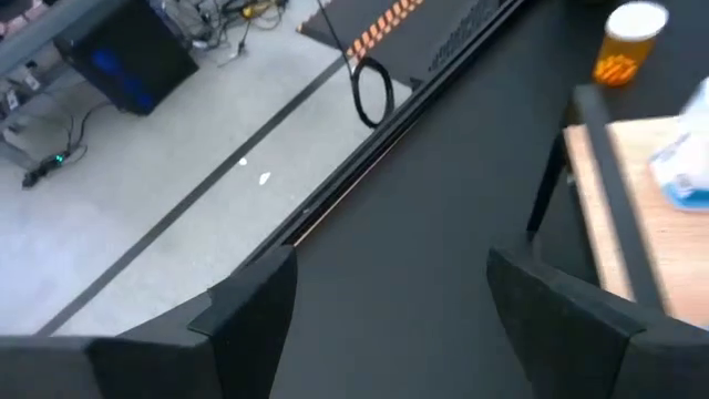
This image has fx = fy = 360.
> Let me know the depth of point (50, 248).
approximately 169.4 centimeters
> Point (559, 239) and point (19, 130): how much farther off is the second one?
approximately 192.6 centimeters
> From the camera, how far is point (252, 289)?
approximately 7.7 centimeters
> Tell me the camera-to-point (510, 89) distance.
approximately 41.9 centimeters
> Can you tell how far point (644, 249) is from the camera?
approximately 14.2 centimeters
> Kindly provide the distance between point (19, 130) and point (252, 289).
approximately 307.5 centimeters
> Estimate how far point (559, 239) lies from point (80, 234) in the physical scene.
approximately 203.5 centimeters
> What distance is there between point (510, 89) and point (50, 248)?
approximately 211.2 centimeters
